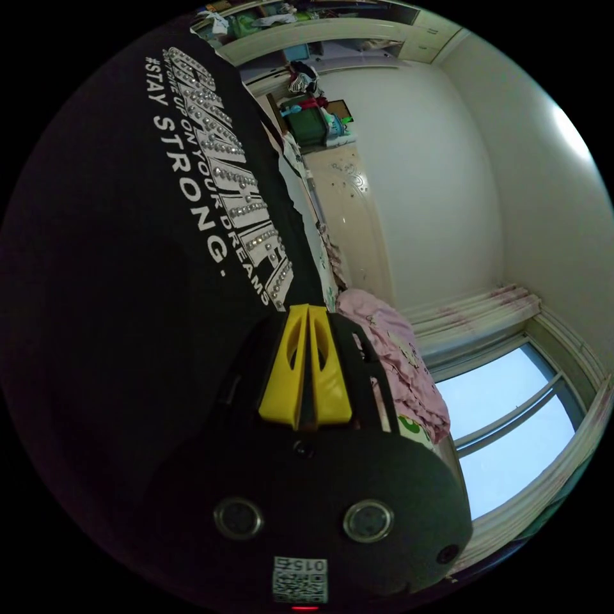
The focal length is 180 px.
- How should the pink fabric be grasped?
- Gently pinch a raised fold.
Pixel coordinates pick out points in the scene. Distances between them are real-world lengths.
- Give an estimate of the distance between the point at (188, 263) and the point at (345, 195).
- About 2.93m.
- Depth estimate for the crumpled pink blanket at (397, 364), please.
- About 1.45m.
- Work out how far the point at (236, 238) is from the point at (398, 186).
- About 3.11m.
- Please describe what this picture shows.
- A fisheye view of a bedroom shows a black gripper with yellow fingers in front of a black garment bearing white lettering, with pink bedding, a curtained window and shelves of belongings beyond.
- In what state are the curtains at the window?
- The curtains are drawn open.
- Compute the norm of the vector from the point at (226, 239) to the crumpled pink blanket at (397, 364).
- About 1.62m.
